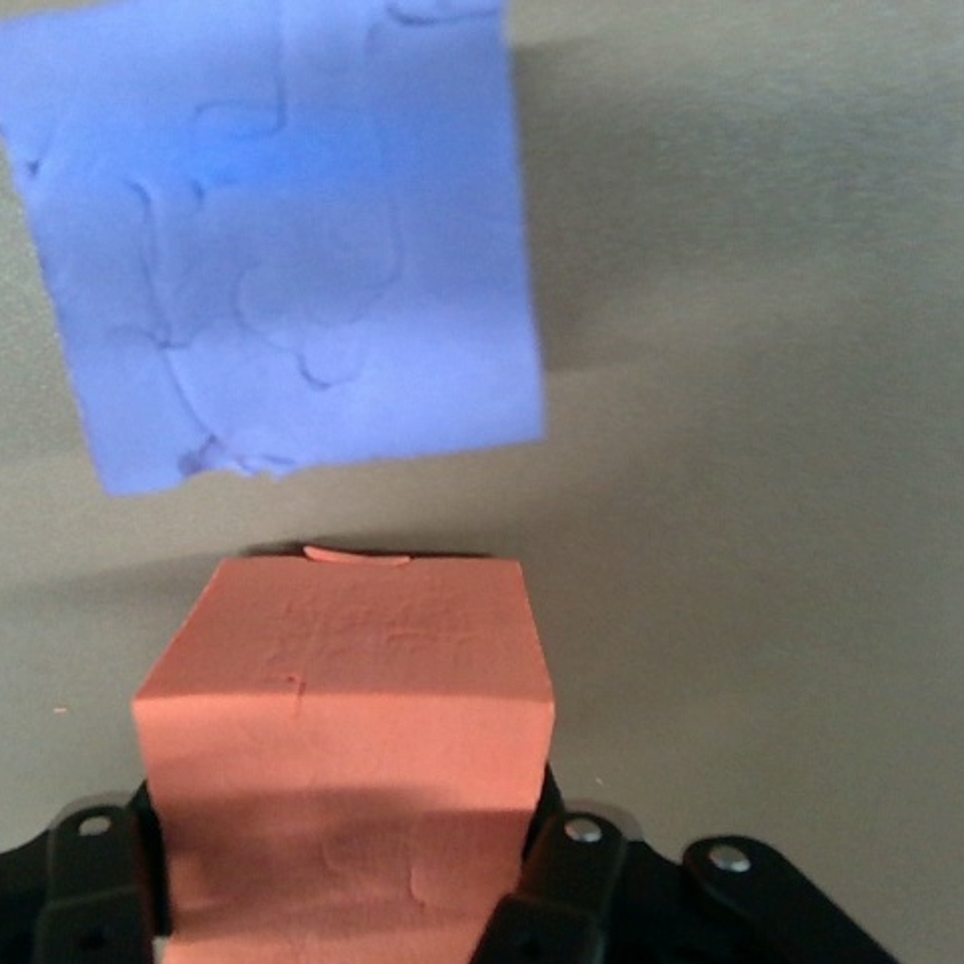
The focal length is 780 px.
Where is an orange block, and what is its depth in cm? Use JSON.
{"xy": [344, 713], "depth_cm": 11.3}
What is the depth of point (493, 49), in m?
0.088
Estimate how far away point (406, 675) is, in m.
0.118
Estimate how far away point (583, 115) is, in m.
0.143
